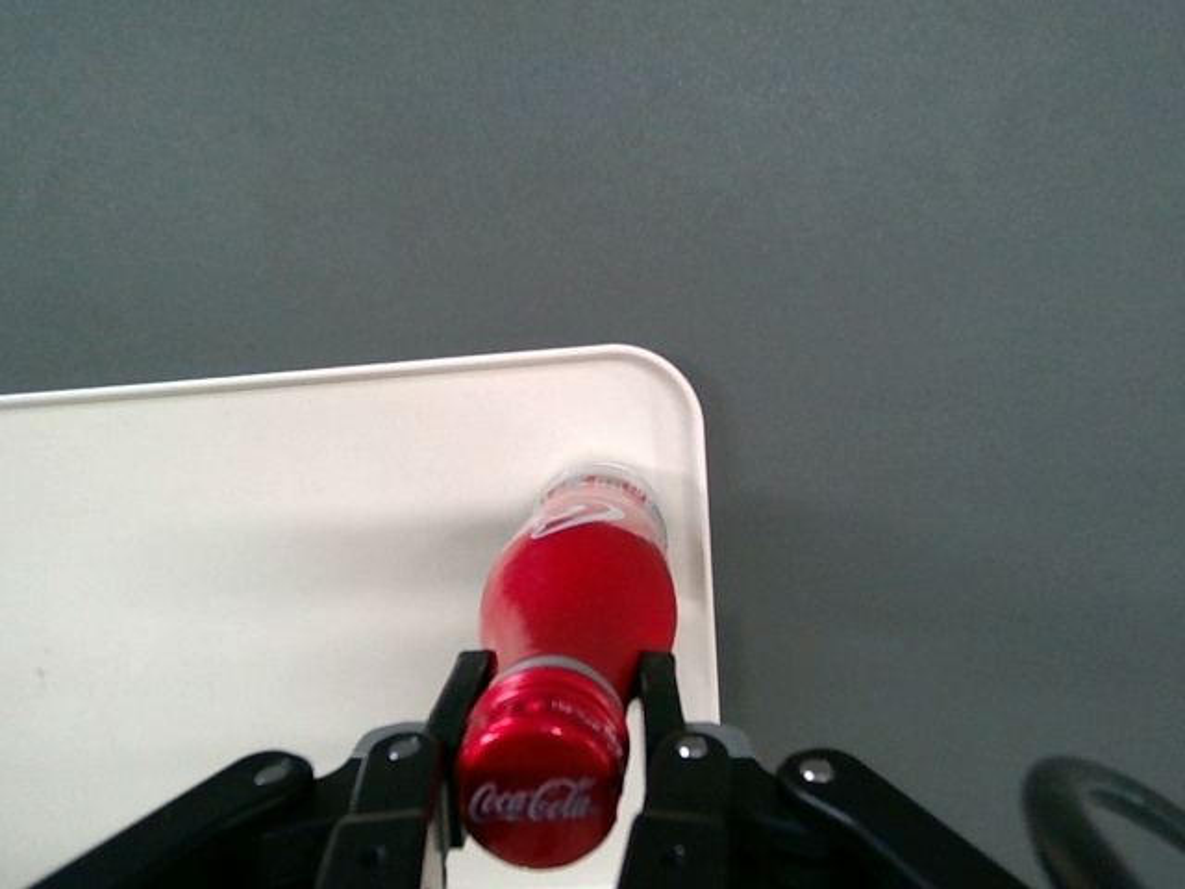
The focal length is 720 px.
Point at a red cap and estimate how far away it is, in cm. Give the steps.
Position in the image: (541, 760)
Opposite edges: (459, 751), (621, 781)
Apparent size = √((621 - 459)² + (781 - 751)²) = 165 px
Physical size ≈ 2.6 cm
Distance = focal length × physical size / apparent size = 720 × 2.6 / 165 = 11.3 cm
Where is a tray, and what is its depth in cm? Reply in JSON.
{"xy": [245, 560], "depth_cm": 30.5}
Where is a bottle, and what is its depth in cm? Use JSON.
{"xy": [578, 601], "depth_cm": 15.3}
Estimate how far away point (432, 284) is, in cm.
28.1
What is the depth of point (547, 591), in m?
0.156
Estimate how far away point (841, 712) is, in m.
0.314
